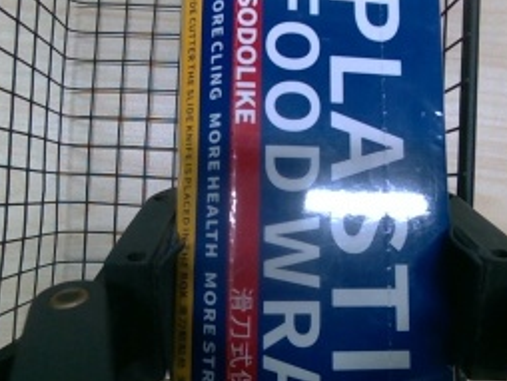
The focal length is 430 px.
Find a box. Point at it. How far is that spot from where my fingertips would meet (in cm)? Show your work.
Where the fingertips would meet: at (294, 218), depth ~ 11.4 cm
Box: at (312, 324), depth ~ 7.6 cm
Forward = object depth - fingertip depth = 7.6 - 11.4 = -3.8 cm
Right of the fingertips ~ 0.0 cm
Down from the fingertips ~ 1.6 cm
Distance = sqrt(forward**2 + right**2 + down**2) = sqrt((-3.8)**2 + 0.0**2 + 1.6**2) = 4.1 cm
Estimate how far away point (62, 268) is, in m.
0.194
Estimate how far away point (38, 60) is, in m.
0.195
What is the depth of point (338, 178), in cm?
7.9
